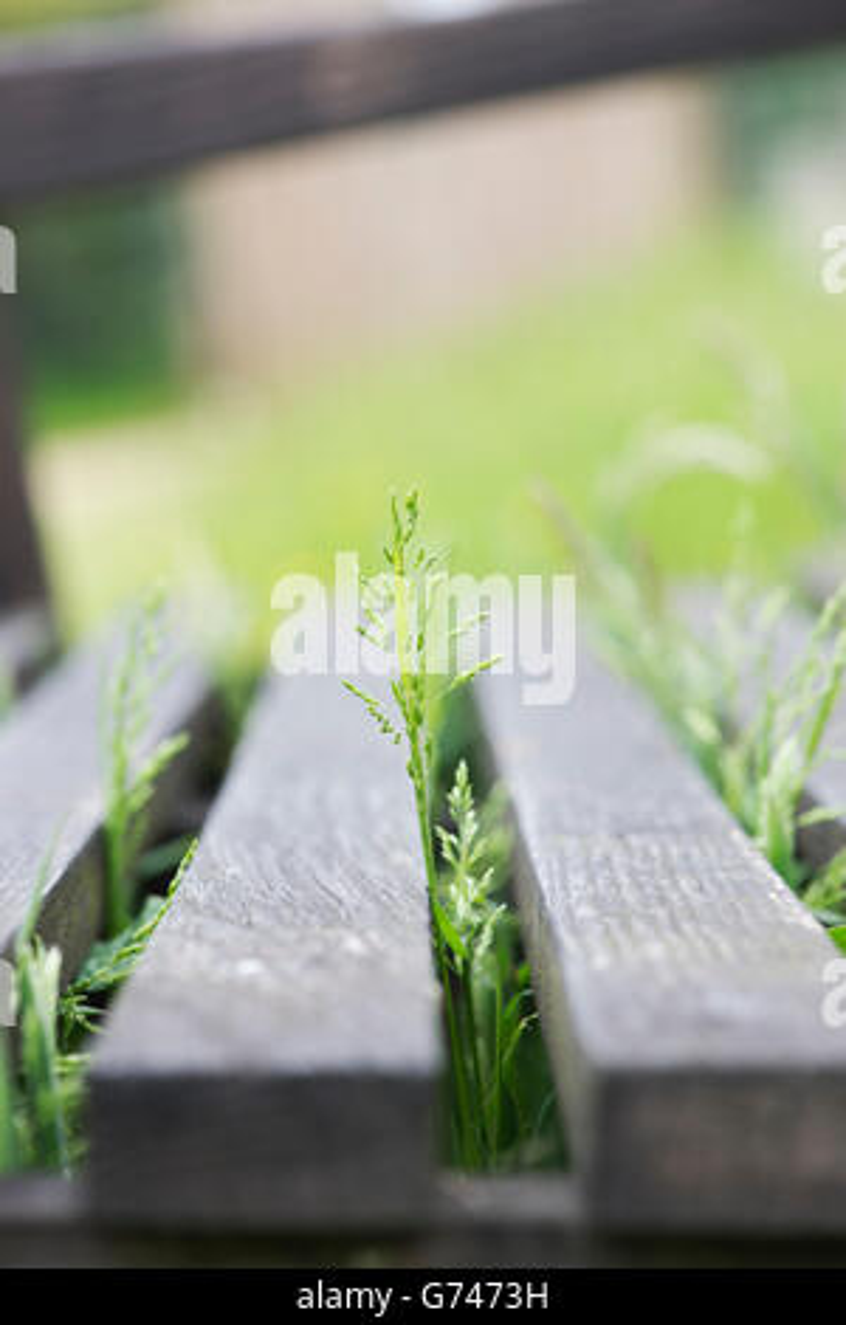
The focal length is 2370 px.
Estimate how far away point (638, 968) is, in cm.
55.1
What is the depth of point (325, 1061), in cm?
51.1
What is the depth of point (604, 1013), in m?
0.528
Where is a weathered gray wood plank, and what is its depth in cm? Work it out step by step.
Position in the image: (283, 999)
Endpoints: (232, 1224), (334, 678)
Apparent size = √((334 − 232)² + (1224 − 678)²) = 555 px
Actual size ≈ 12.5 cm
Distance = focal length × actual size ÷ apparent size = 2370 × 12.5 ÷ 555 = 53.4 cm
